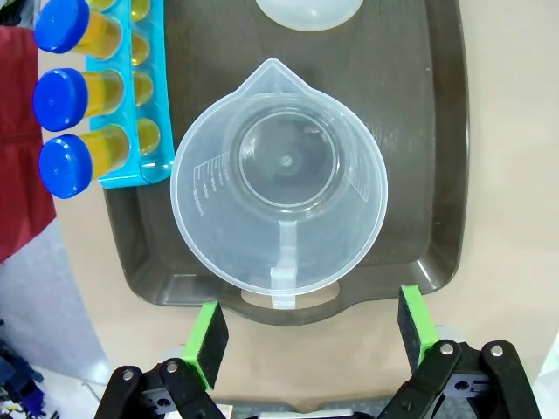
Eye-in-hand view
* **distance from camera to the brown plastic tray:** 21.5 cm.
